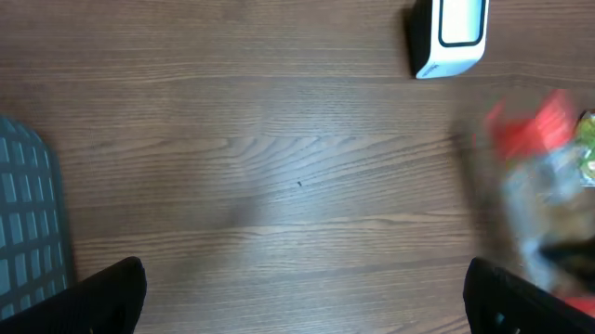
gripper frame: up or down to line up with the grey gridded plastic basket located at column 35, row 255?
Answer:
You'd move down.
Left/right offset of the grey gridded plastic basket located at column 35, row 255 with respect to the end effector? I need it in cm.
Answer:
My estimate is 25.0 cm to the left.
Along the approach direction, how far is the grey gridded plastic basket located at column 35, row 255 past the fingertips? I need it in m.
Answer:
About 0.147 m along the axis.
